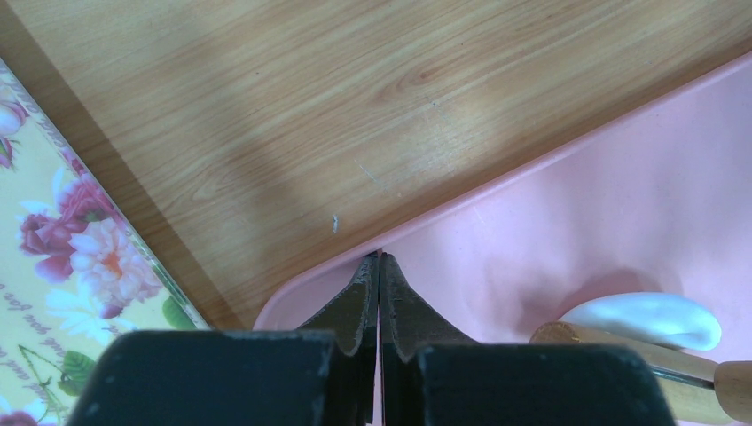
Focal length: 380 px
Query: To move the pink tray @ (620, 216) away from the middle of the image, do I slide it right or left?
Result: right
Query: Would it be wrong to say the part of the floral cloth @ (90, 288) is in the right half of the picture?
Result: yes
